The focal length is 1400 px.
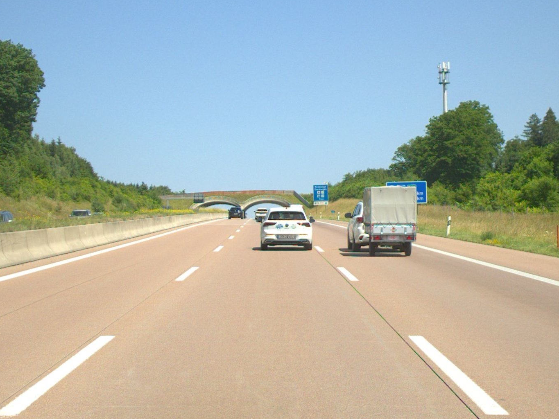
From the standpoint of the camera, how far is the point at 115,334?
1584 centimetres

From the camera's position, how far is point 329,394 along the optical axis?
36.3ft

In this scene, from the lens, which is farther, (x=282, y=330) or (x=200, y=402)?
(x=282, y=330)

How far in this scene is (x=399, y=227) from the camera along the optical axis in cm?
3995

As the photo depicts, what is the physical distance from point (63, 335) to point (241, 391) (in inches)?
196

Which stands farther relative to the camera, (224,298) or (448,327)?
(224,298)

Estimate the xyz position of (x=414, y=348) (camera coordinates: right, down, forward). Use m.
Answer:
(1.40, 1.44, 14.54)

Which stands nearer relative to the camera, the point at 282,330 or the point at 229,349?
the point at 229,349

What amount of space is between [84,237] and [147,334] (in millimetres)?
30509

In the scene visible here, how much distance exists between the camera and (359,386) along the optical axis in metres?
11.5

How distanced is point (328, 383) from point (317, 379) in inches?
7.9

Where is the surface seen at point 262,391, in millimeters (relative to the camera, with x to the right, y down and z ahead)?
(-137, 1448, 11229)

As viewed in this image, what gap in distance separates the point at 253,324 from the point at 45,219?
960 inches

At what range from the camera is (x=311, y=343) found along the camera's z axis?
15024 mm

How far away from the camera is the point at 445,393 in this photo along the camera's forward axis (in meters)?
11.2

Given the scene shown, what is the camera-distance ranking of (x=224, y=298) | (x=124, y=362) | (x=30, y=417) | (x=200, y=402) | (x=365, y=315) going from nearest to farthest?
(x=30, y=417) < (x=200, y=402) < (x=124, y=362) < (x=365, y=315) < (x=224, y=298)

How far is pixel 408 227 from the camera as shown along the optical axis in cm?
3994

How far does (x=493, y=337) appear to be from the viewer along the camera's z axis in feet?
51.8

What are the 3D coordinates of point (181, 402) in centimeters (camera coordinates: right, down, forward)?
(-74, 146, 1063)

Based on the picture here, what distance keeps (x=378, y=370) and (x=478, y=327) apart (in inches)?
182

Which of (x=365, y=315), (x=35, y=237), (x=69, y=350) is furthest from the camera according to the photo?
(x=35, y=237)

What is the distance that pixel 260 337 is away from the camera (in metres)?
15.5

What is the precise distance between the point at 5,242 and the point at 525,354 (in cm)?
2133
